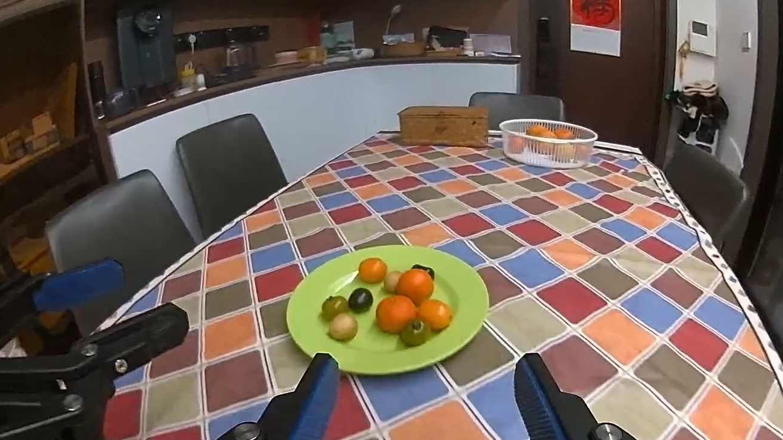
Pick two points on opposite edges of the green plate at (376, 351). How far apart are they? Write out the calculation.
Actual size ≈ 21.7 cm
Opposite edges: (287, 326), (487, 293)
Size in pixels = √((487 - 287)² + (326 - 293)²) = 203 px
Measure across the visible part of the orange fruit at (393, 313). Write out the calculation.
Actual size ≈ 4.0 cm
Opposite edges: (379, 326), (409, 299)
Size in pixels = √((409 - 379)² + (326 - 299)²) = 40 px
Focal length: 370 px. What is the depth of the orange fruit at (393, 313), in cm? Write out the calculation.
Depth = focal length × actual size / size in pixels = 370 × 4.0 / 40 = 37.0 cm
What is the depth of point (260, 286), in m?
0.462
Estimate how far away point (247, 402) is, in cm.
29.9
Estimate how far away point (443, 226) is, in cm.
58.7
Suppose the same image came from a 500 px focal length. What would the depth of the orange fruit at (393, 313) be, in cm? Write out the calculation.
Depth = focal length × actual size / size in pixels = 500 × 4.0 / 40 = 50.0 cm
